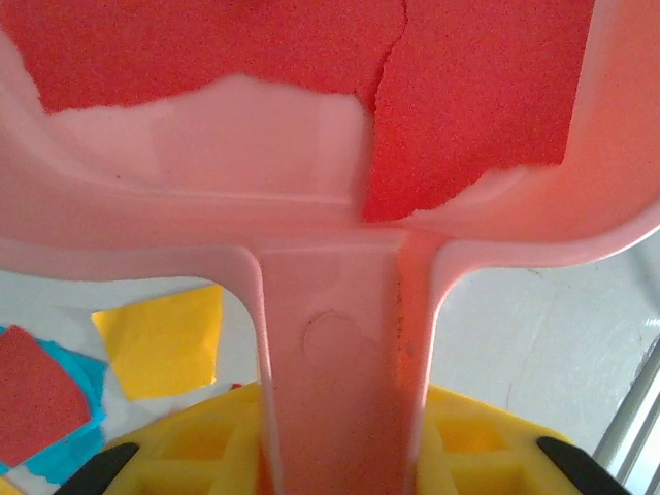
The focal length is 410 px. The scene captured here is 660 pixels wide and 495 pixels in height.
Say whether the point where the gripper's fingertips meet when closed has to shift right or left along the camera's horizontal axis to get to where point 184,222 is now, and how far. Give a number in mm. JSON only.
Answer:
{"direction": "left", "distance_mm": 26}

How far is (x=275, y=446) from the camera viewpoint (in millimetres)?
62

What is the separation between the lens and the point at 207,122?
0.080 metres

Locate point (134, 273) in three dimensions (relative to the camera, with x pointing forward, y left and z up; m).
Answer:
(0.052, 0.025, -0.003)

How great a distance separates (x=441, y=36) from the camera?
0.268 ft

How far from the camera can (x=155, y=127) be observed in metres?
0.079

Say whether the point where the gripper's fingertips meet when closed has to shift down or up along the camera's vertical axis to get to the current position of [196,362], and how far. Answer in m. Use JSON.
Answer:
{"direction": "down", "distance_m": 0.029}

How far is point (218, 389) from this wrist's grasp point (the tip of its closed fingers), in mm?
153

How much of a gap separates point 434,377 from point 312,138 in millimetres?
217

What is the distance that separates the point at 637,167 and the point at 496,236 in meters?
0.028

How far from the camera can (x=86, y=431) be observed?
0.206m

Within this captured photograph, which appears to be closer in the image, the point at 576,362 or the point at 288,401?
the point at 288,401

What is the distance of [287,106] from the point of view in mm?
81

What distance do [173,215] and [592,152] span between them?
0.081 meters

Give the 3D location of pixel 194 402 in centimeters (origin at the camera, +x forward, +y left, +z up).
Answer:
(22.1, 7.5, -8.5)

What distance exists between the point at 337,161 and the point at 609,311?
304 millimetres

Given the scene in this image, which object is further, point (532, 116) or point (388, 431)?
point (532, 116)

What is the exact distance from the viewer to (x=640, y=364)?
0.303 meters

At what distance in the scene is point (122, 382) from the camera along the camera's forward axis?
0.695ft

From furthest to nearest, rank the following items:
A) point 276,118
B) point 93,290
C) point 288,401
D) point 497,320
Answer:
point 497,320
point 93,290
point 276,118
point 288,401

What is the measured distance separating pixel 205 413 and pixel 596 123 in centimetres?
9.6

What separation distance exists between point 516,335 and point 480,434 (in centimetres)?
22.9

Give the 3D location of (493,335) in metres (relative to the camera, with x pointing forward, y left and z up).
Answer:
(0.271, -0.109, -0.060)

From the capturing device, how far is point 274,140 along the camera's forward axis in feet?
0.269

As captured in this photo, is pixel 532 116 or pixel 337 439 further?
pixel 532 116

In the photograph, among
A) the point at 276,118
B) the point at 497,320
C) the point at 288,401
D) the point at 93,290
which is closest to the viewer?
the point at 288,401

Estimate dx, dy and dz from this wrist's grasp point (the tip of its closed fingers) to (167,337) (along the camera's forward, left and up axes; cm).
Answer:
(12.5, 9.0, -1.4)
